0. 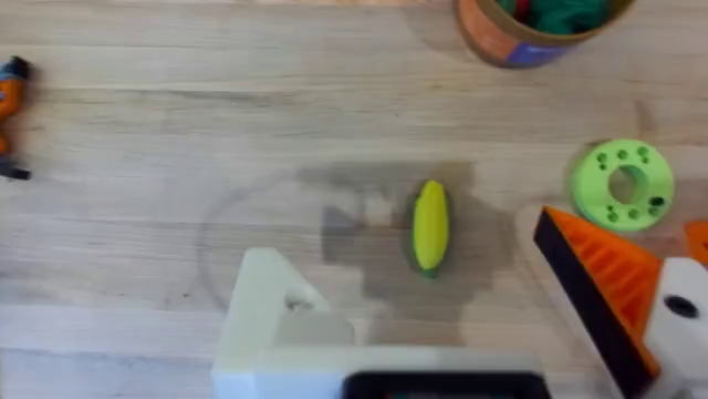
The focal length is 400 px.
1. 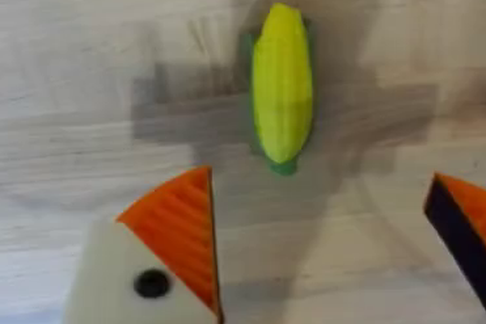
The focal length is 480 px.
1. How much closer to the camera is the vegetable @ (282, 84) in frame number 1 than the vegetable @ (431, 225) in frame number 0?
129 millimetres
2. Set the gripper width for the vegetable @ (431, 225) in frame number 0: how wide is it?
32 millimetres
